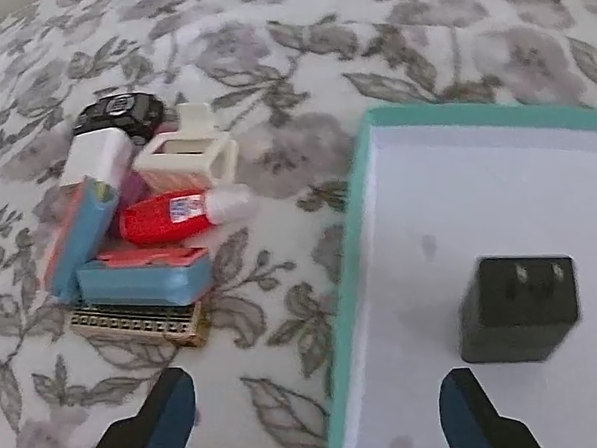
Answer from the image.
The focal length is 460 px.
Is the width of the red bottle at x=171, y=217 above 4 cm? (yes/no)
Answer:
No
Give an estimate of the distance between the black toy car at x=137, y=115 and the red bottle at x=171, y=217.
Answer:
Approx. 9.1 cm
